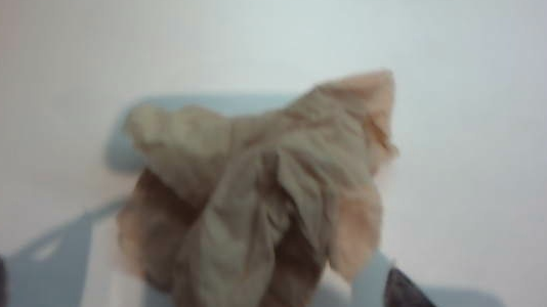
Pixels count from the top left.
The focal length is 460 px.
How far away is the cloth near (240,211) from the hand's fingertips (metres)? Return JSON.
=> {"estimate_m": 0.02}
